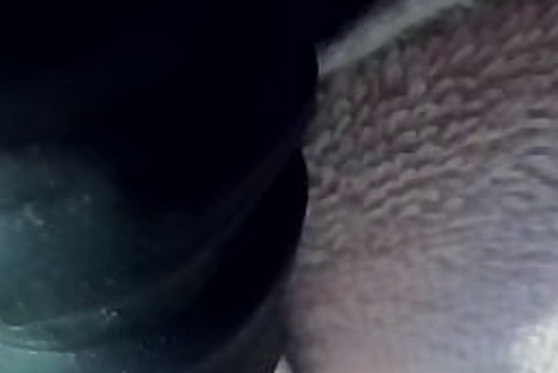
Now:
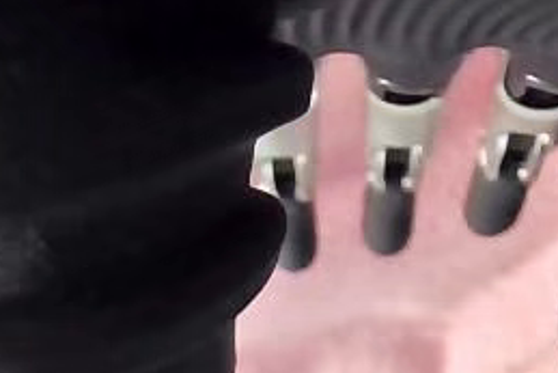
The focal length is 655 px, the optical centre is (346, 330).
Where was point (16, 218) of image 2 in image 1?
on the gripper
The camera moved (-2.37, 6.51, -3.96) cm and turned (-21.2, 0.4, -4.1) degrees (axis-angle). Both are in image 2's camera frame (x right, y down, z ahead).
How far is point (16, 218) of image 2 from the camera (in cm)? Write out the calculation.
In image 1: it moves with the camera, so can't triangulate
Estimated depth ≈ 4.6 cm
